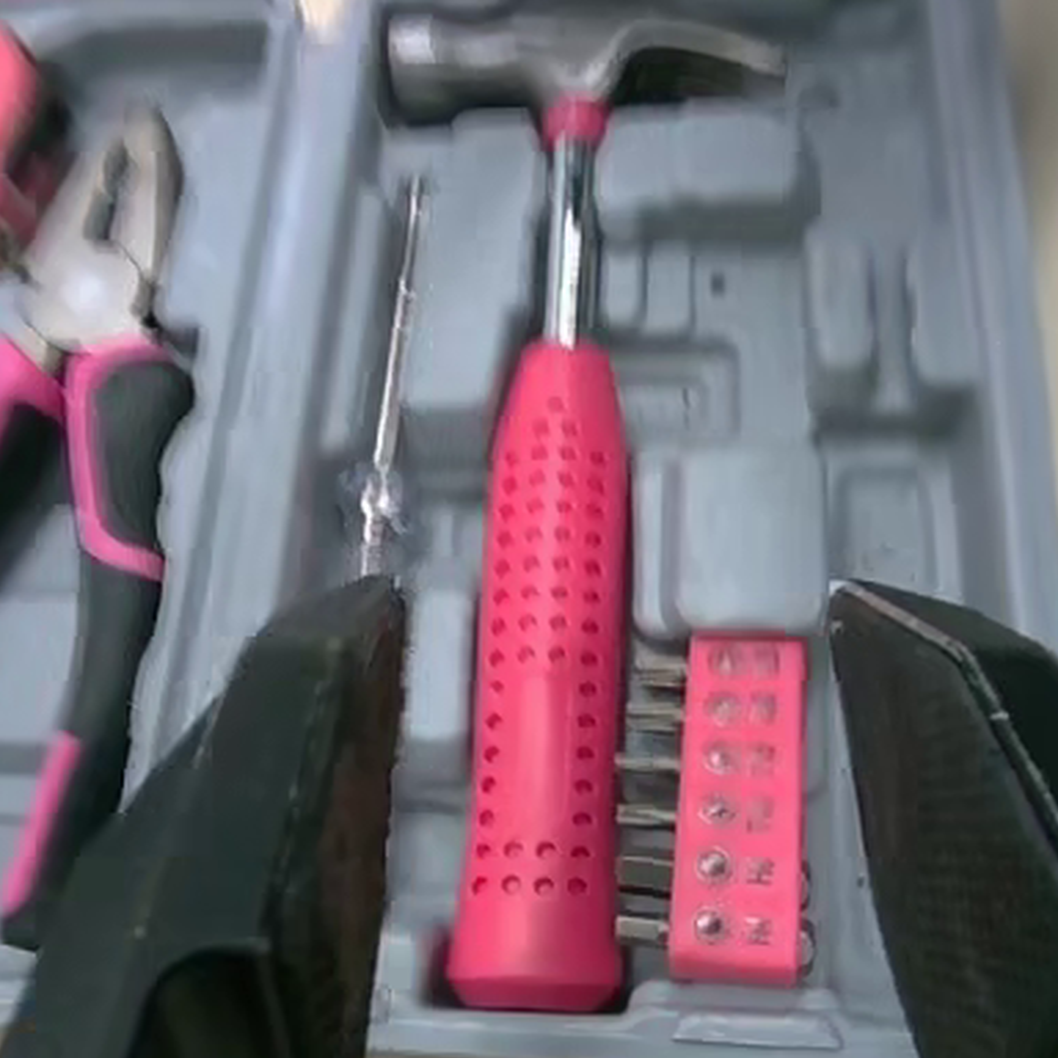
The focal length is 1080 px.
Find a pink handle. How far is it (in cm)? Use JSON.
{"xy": [530, 946], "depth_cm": 13.9}
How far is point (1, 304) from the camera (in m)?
0.193
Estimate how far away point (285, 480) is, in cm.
16.7
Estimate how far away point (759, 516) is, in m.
0.160
